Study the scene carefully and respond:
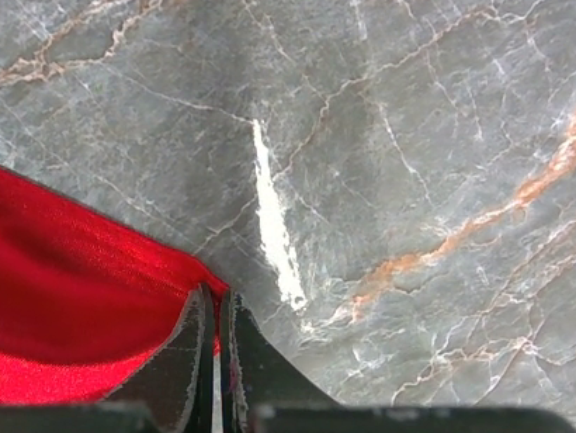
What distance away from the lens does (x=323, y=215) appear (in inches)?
5.92

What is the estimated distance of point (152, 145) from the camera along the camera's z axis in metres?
0.14

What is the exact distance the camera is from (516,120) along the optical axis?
15.2 centimetres

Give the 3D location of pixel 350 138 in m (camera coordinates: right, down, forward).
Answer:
(0.016, -0.020, 0.145)

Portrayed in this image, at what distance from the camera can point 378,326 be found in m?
0.17

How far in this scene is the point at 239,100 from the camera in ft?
0.44

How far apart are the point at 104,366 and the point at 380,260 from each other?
85 mm

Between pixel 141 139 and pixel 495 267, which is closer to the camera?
pixel 141 139

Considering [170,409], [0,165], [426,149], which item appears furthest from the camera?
[426,149]

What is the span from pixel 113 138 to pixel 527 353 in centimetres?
14.2

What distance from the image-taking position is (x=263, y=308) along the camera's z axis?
0.16m

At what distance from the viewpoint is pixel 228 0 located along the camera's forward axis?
0.417 feet

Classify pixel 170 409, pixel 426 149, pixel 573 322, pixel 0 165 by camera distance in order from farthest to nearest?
pixel 573 322
pixel 426 149
pixel 0 165
pixel 170 409

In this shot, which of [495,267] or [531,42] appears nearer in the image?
[531,42]

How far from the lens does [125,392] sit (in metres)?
0.08

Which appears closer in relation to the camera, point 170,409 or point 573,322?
point 170,409

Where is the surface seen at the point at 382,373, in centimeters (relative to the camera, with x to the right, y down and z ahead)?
(2.9, 4.8, 17.3)

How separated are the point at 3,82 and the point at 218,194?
0.192 feet

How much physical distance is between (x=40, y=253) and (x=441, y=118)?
11.1 centimetres

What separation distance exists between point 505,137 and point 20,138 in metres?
0.12

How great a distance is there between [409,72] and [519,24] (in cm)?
2.9

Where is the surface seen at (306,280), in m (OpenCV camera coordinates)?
(0.005, 0.018, 0.156)

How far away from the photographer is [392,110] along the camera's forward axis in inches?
5.68
